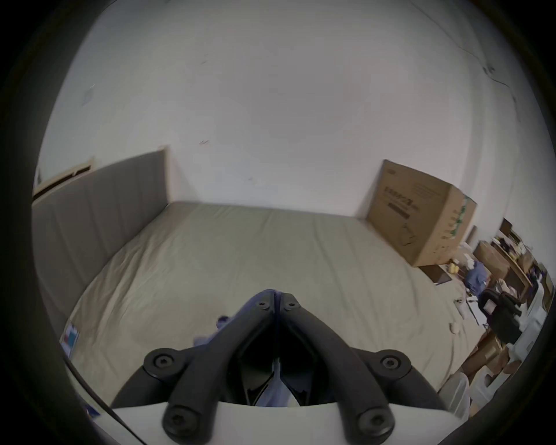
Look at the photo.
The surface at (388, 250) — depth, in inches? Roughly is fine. The depth is 32 inches.
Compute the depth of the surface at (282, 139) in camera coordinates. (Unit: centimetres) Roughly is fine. Depth: 92 centimetres.
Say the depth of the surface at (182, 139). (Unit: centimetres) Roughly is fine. The depth is 85 centimetres.
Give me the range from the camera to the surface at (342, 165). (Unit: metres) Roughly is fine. I'd say 1.02 metres.
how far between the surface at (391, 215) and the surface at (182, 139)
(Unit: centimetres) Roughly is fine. 146 centimetres or so.
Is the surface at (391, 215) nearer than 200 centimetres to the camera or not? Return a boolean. true
